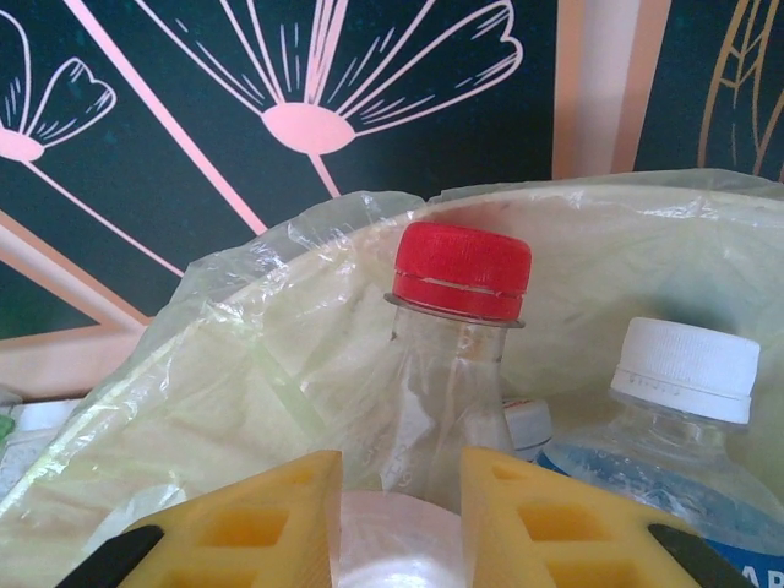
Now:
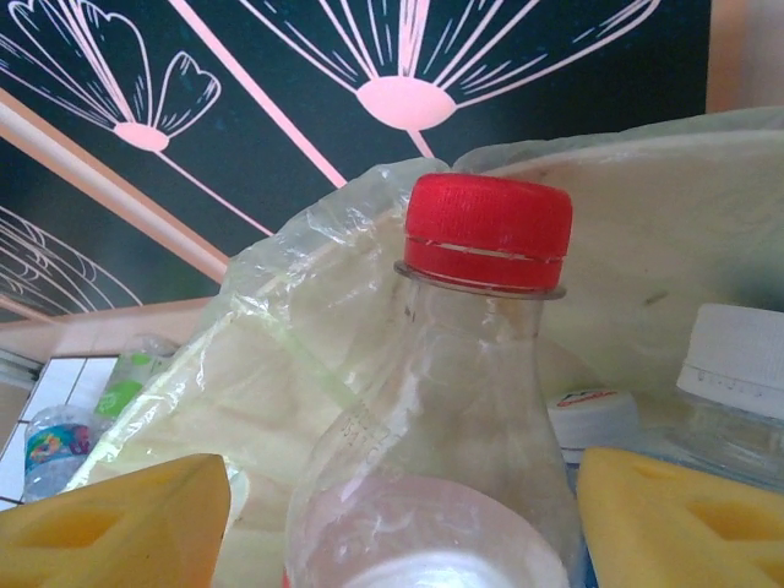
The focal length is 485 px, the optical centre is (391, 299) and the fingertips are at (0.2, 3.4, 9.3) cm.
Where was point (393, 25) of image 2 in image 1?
[303, 56]
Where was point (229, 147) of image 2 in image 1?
[117, 162]
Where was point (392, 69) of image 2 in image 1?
[298, 96]
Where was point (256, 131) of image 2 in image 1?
[151, 147]
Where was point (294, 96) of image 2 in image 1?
[197, 114]
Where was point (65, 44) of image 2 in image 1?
out of view
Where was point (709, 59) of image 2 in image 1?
[554, 123]
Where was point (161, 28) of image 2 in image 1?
[53, 32]
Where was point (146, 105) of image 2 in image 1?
[20, 110]
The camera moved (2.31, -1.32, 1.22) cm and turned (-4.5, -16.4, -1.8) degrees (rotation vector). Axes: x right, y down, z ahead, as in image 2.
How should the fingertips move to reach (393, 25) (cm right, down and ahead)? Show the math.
In image 1: (303, 56)
Lens distortion: small
With the camera's turn undone = (303, 56) rotated by (4.5, 16.4, 1.8) degrees = (451, 8)
Disparity in x = 451 - 393 = 58 px
Pixels from centre = 451 - 391 = 60 px
Depth = (focal length × move right - pixels from centre × move ahead) / disparity = (485 × 2.31 - 60 × 1.22) / 58 = (1120.35 - 73.2) / 58 = 1047.15 / 58 = 18.1 cm
Right of the camera = (x - centre x) × depth / focal length = (393 - 391) × 18.1 / 485 = 0.1 cm
Down from the camera = (y - centre y) × depth / focal length = (25 - 299) × 18.1 / 485 = -10.2 cm
Offset = (right, down, depth) - fingertips = (0.1, -10.2, 18.1) - (0.2, 3.4, 9.3) = (-0.1, -13.6, 8.8) cm
Would the fingertips close on that exact spot? no
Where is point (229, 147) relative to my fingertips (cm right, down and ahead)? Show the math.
In image 1: (117, 162)
Lens distortion: small
With the camera's turn undone = (117, 162) rotated by (4.5, 16.4, 1.8) degrees = (279, 131)
Disparity in x = 279 - 229 = 50 px
Pixels from centre = 279 - 391 = -112 px
Depth = (focal length × move right - pixels from centre × move ahead) / disparity = (485 × 2.31 - (-112) × 1.22) / 50 = (1120.35 - (-136.64)) / 50 = 1256.99 / 50 = 25.1 cm
Right of the camera = (x - centre x) × depth / focal length = (229 - 391) × 25.1 / 485 = -8.4 cm
Down from the camera = (y - centre y) × depth / focal length = (147 - 299) × 25.1 / 485 = -7.9 cm
Offset = (right, down, depth) - fingertips = (-8.4, -7.9, 25.1) - (0.2, 3.4, 9.3) = (-8.6, -11.3, 15.8) cm
Would the fingertips close on that exact spot? no
